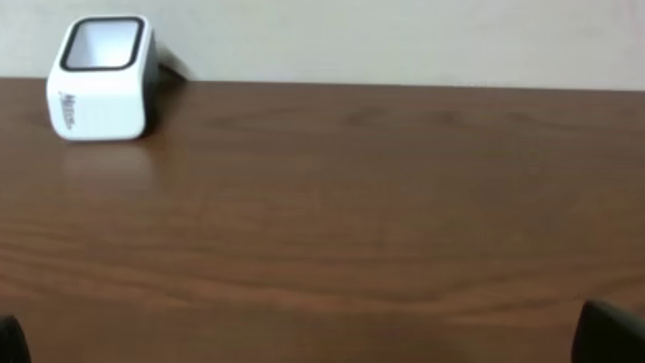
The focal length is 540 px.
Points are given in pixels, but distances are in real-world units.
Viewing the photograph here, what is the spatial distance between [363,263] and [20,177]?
30.3 centimetres

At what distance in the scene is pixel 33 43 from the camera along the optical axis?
23.71 inches

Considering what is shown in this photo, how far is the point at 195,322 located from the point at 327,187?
16.4 centimetres

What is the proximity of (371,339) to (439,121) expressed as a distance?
284 millimetres

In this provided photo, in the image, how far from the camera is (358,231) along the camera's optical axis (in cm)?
38.5

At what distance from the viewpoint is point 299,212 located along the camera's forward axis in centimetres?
40.6

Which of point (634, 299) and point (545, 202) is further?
point (545, 202)

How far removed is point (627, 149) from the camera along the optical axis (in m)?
0.49

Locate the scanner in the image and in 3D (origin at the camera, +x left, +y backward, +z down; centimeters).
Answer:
(103, 78), at (19.6, -46.4, -9.2)

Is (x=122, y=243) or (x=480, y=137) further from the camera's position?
(x=480, y=137)

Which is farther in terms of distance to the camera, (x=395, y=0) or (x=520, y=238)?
(x=395, y=0)

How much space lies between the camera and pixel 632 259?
14.33 inches

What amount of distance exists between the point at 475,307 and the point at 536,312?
3.5cm

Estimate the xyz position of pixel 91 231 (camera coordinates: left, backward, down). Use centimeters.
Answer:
(16.9, -38.2, 3.7)

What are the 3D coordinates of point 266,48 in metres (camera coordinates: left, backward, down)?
(0.064, -0.595, -0.149)

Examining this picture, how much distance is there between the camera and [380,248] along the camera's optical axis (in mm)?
372

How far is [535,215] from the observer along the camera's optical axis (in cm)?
40.5

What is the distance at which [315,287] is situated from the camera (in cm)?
33.9
